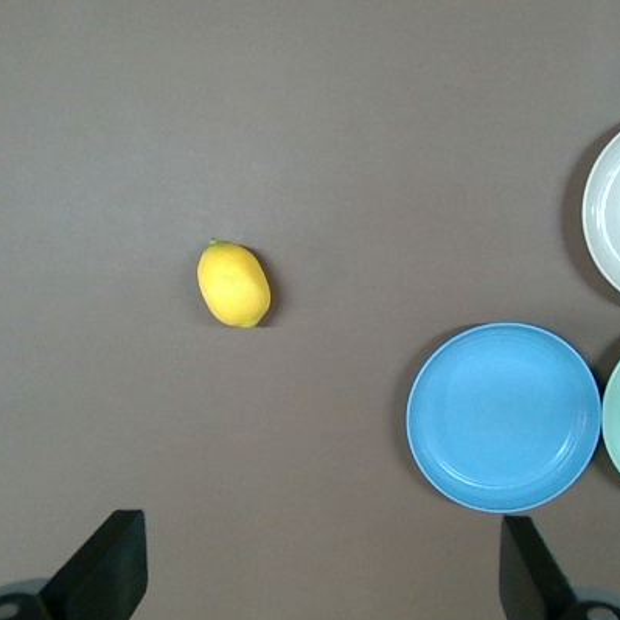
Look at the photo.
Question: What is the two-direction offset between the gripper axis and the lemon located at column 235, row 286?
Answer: 0.107 m left, 0.056 m up

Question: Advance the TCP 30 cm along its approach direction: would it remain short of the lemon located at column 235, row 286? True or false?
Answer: True

